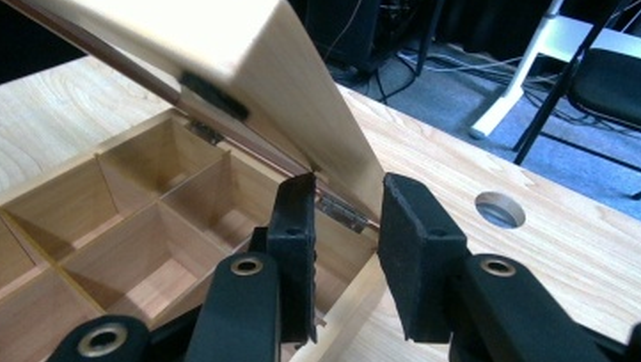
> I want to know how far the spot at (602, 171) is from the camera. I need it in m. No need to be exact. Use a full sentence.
Along the camera's viewing axis, the spot at (602, 171) is 1.45 m out.
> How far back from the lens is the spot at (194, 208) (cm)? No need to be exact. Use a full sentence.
Relative to the camera, the spot at (194, 208) sits at a depth of 30 cm.
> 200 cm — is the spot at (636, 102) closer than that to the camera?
Yep.
